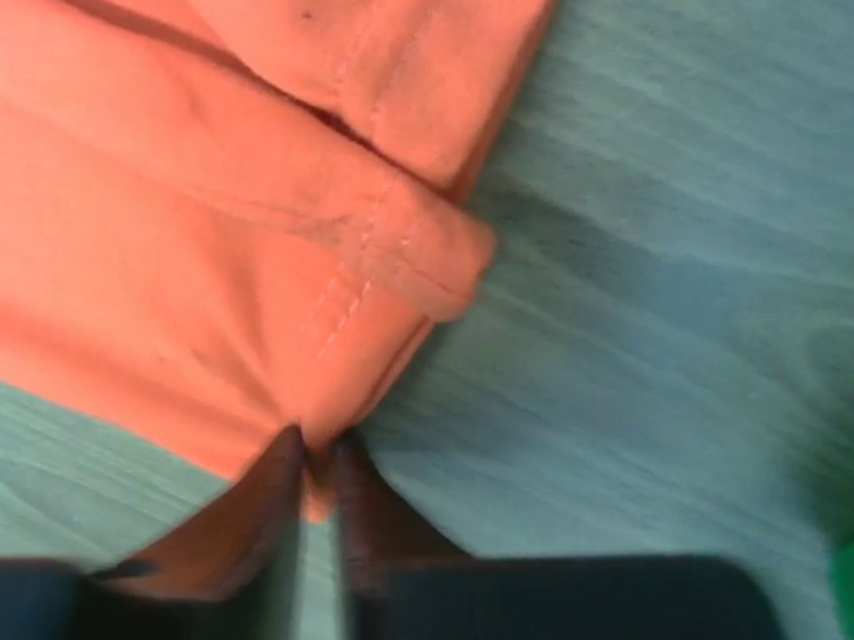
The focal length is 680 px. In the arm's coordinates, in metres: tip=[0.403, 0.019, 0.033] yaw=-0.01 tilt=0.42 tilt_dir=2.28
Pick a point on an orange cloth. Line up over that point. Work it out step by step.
Orange cloth: at (147, 176)
Going straight down, the gripper lands at: (321, 430)
Gap right in the image ≈ -0.032 m
Gap up in the image ≈ 0.057 m
Image right, in the arm's axes = (cos(yaw), sin(yaw)) = (cos(-0.01), sin(-0.01)) = (1.000, -0.010)
Image up, in the arm's axes = (-sin(yaw), cos(yaw)) = (0.010, 1.000)
Move = gap right · image right + gap up · image up = -0.032 · (1.000, -0.010) + 0.057 · (0.010, 1.000) = (-0.031, 0.057) m
New position = tip + move = (0.403, 0.019) + (-0.031, 0.057) = (0.372, 0.076) m
Length of the move = √((-0.031)² + 0.057²) = 0.065 m
Lined up to begin with (within 0.02 m)? 0.065 ≥ 0.02, so no
